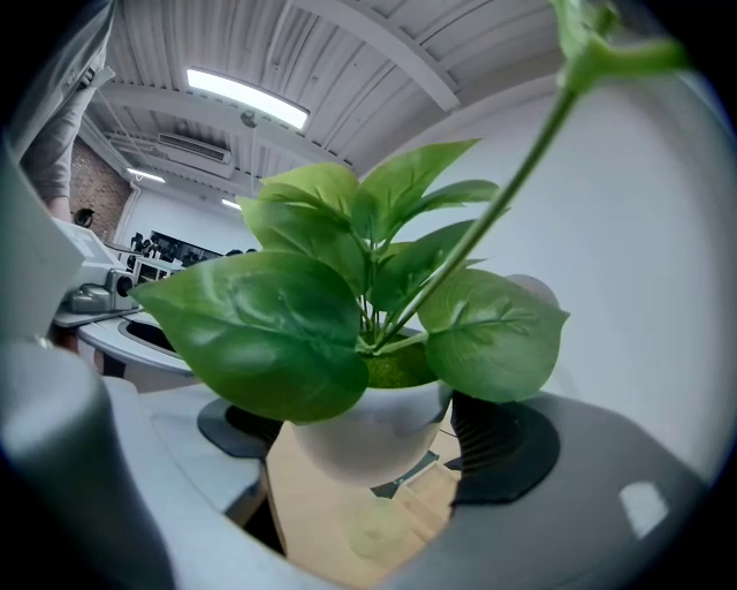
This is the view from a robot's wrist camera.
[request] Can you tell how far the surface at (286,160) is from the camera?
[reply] 217 cm
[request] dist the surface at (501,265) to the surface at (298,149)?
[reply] 242 cm
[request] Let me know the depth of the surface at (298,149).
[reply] 170 cm
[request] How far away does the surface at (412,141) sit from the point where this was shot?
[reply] 117 cm
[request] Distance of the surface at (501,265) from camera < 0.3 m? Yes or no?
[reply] no
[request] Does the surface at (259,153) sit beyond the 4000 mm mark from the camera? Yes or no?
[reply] no
